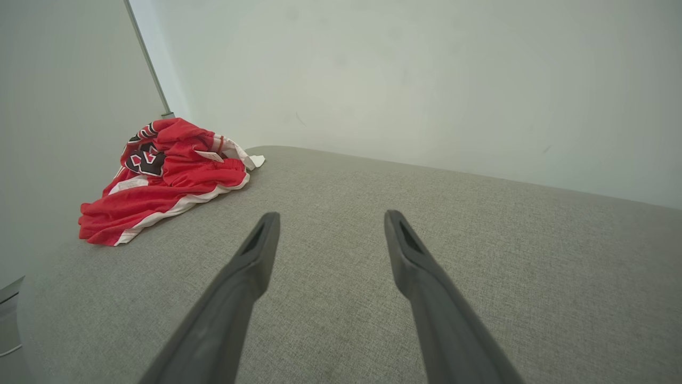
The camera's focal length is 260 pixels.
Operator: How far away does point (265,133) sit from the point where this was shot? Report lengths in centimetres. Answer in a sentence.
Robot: The distance from the camera to point (265,133) comes out to 80.7cm.
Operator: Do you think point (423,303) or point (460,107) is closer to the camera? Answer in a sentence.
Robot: Comparing point (423,303) and point (460,107), the smaller distance from the camera belongs to point (423,303).
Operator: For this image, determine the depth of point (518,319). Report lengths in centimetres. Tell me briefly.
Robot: Point (518,319) lies at roughly 17.6cm from the camera.
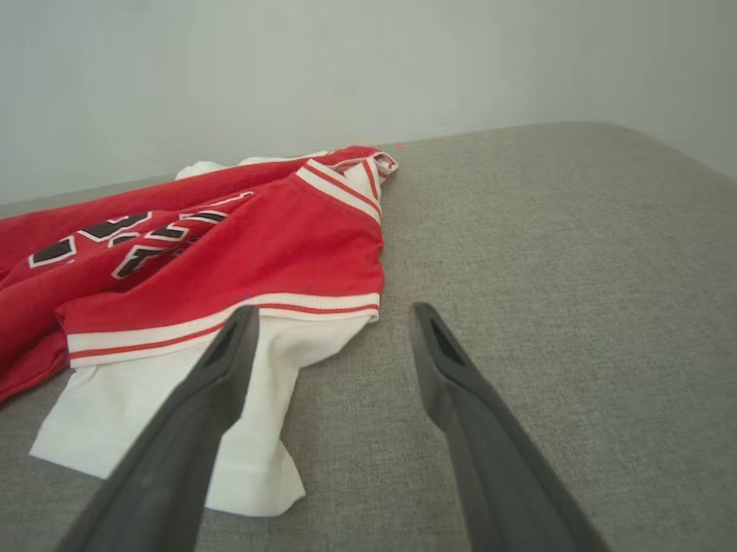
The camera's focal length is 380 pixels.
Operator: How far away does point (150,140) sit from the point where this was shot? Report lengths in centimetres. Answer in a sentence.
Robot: The distance from the camera to point (150,140) comes out to 56.8cm.
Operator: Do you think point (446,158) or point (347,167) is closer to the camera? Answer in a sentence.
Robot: Comparing point (446,158) and point (347,167), the smaller distance from the camera belongs to point (347,167).
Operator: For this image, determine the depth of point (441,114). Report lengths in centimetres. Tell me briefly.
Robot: Point (441,114) lies at roughly 57.2cm from the camera.
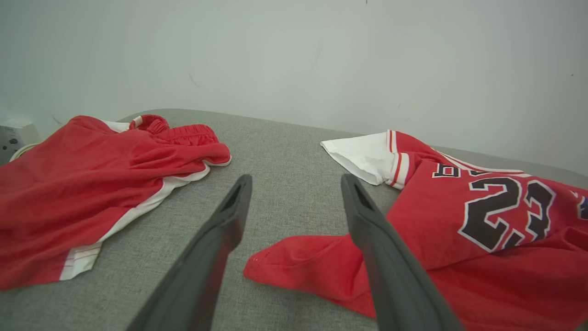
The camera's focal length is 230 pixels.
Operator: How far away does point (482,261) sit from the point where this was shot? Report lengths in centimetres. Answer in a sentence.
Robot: The distance from the camera to point (482,261) comes out to 17.3cm.
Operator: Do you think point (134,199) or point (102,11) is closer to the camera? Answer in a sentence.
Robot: Comparing point (134,199) and point (102,11), the smaller distance from the camera belongs to point (134,199).
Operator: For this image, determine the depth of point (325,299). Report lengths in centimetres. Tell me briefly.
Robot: Point (325,299) lies at roughly 16.4cm from the camera.
